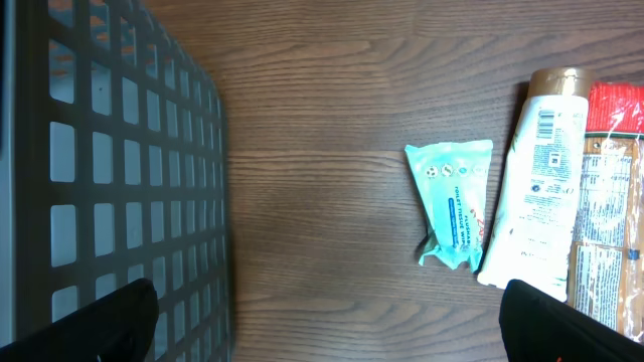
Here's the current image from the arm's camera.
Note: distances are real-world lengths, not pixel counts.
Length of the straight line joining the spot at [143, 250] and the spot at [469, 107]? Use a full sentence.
The distance from the spot at [143, 250] to the spot at [469, 107] is 32.3 cm.
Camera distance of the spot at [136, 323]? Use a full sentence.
Looking through the camera, the spot at [136, 323] is about 8.0 cm away.
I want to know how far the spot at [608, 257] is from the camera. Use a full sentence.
The distance between the lens and the spot at [608, 257] is 28.7 cm.
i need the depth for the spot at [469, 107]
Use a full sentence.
The distance from the camera to the spot at [469, 107] is 34.2 cm.
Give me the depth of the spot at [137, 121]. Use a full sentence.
From where the picture was taken, the spot at [137, 121] is about 19.7 cm away.
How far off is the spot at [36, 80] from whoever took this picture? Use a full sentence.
The spot at [36, 80] appears at a camera distance of 12.8 cm.
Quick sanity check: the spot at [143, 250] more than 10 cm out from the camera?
Yes
